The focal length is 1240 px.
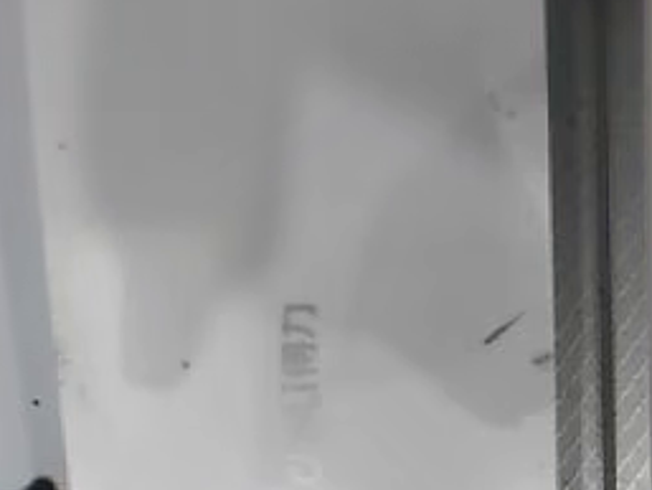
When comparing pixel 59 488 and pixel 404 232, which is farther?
pixel 59 488

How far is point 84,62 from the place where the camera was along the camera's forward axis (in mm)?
162

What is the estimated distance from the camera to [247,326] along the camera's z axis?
15.9 cm

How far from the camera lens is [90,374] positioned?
16.2 cm

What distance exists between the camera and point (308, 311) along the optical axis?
158 mm

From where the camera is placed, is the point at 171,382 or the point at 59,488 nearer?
the point at 171,382

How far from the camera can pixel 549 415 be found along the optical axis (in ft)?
0.515

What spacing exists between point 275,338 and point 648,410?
66mm

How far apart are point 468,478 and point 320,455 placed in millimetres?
19

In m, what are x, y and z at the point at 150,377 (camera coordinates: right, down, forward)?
(-0.023, 0.017, 0.161)

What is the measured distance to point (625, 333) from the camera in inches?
7.40

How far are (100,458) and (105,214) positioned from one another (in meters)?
0.032

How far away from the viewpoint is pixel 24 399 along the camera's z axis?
0.663 ft

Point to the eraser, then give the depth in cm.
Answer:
[300, 331], 15.8 cm

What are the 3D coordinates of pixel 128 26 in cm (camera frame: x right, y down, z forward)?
(-2.5, -2.8, 16.1)

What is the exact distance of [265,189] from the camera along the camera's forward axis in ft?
0.519

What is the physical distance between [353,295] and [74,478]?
0.044 metres
